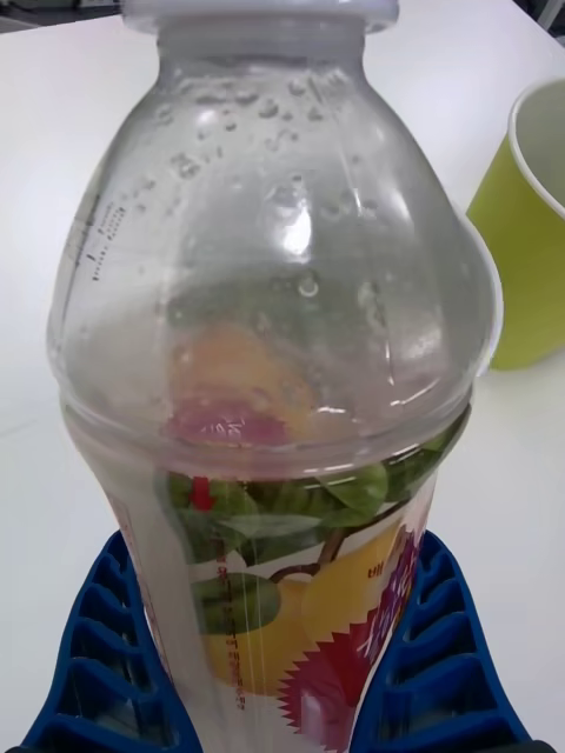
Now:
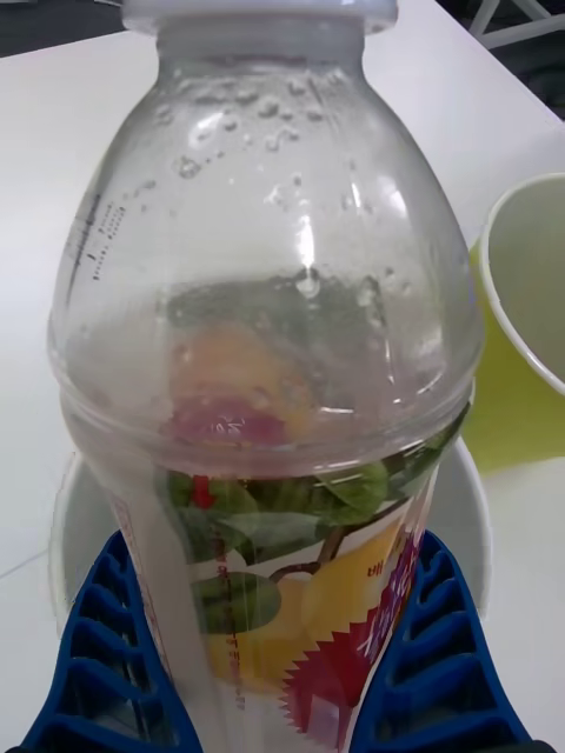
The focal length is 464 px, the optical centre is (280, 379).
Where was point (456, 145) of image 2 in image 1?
[502, 104]
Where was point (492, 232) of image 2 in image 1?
[521, 119]
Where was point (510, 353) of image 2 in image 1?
[527, 196]
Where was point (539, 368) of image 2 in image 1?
[550, 201]
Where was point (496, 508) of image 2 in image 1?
[517, 399]
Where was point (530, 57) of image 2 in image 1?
out of view
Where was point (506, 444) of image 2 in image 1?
[525, 305]
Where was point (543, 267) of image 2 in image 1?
out of view
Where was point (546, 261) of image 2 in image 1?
out of view
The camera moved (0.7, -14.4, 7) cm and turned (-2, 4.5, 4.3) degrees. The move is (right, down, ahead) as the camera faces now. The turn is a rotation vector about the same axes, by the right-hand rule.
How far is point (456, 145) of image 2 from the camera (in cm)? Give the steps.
Match in image 1: (502, 104)
Lens distortion: small
Corrected for the turn = (502, 104) rotated by (2, -4.5, -4.3) degrees = (442, 76)
Parallax in y = 76 − 145 = -69 px
Pixels from centre = 76 − 379 = -303 px
Depth = (focal length × move down − pixels from centre × move ahead) ÷ parallax = (464 × (-14.4) − (-303) × 7) ÷ (-69) = (-6681.6 − (-2121)) ÷ (-69) = -4560.6 ÷ (-69) = 66.1 cm
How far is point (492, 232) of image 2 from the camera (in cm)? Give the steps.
Match in image 1: (521, 119)
Lens distortion: small
Corrected for the turn = (521, 119) rotated by (2, -4.5, -4.3) degrees = (461, 91)
Parallax in y = 91 − 232 = -141 px
Pixels from centre = 91 − 379 = -288 px
Depth = (focal length × move down − pixels from centre × move ahead) ÷ parallax = (464 × (-14.4) − (-288) × 7) ÷ (-141) = (-6681.6 − (-2016)) ÷ (-141) = -4665.6 ÷ (-141) = 33.1 cm
